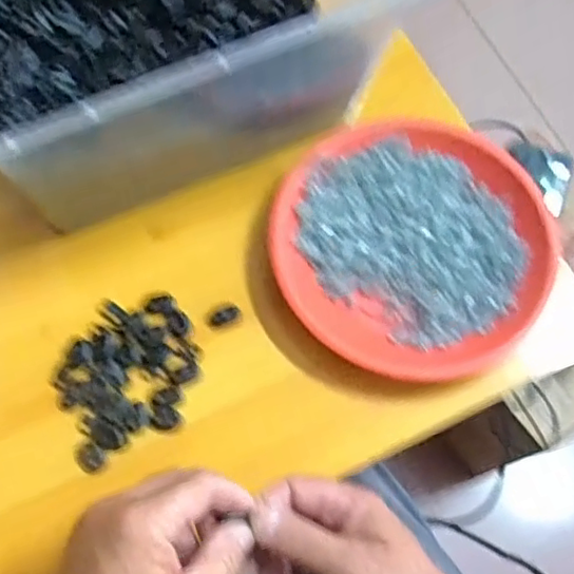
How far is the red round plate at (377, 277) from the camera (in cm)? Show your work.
Edge pixels: (267, 247), (561, 247)
Actual size ≈ 20.9 cm
Size in pixels = 561 - 267 = 294 px
Focal length ≈ 660 px
Distance = focal length · actual size / size in pixels = 660 · 20.9 / 294 = 46.9 cm
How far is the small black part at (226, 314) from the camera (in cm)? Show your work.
Edge pixels: (207, 324), (240, 310)
Actual size ≈ 2.5 cm
Size in pixels = √((240 - 207)² + (324 - 310)²) = 36 px
Distance = focal length · actual size / size in pixels = 660 · 2.5 / 36 = 45.8 cm
